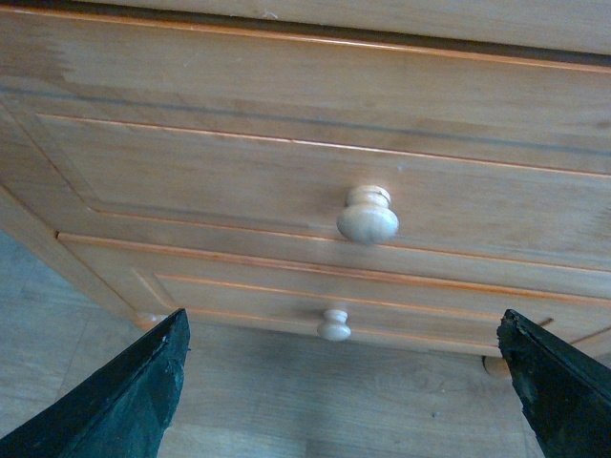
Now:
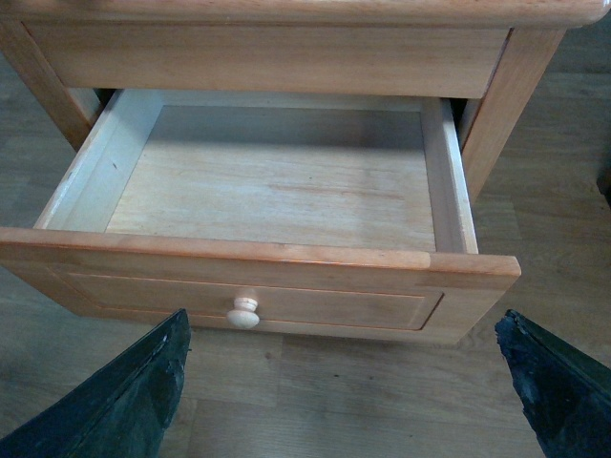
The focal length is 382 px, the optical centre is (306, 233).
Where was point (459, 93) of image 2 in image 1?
out of view
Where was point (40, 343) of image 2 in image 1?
out of view
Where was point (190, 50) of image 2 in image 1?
out of view
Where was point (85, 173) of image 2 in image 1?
out of view
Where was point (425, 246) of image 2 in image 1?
out of view
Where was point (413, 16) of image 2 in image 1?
out of view
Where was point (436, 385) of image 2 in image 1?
out of view
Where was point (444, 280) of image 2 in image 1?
out of view
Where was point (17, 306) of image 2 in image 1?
out of view
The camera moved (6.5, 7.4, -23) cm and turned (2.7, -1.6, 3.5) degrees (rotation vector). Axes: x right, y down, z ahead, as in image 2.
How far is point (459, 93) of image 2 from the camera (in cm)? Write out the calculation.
In image 1: out of view, so can't triangulate
Depth by eye ~ 31.5 cm
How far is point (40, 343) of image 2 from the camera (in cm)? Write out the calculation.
In image 1: out of view, so can't triangulate
Depth by eye ~ 62.4 cm
